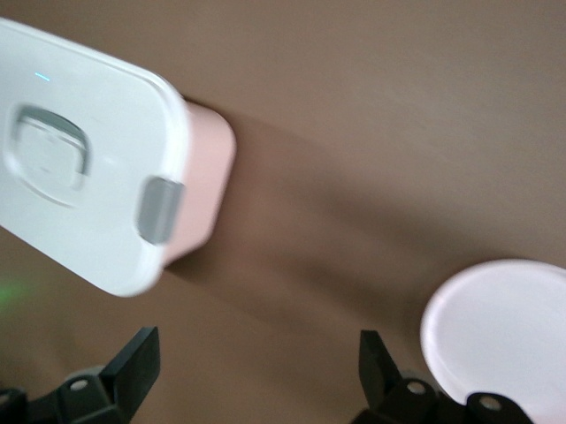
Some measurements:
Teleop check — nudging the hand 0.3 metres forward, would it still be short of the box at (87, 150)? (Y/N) N
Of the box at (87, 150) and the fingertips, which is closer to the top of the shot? The box at (87, 150) is nearer the top of the shot than the fingertips.
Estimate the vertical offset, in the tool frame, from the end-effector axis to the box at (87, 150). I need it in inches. The TCP, moving up or down in the gripper's frame to center on the box at (87, 150), needs to go 4.0 inches up.
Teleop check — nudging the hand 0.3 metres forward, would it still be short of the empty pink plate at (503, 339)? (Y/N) N
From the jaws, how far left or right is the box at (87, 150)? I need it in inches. It's 7.5 inches left.
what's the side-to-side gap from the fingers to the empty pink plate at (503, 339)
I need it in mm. For the empty pink plate at (503, 339): 250 millimetres right.
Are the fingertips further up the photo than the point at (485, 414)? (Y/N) Y.
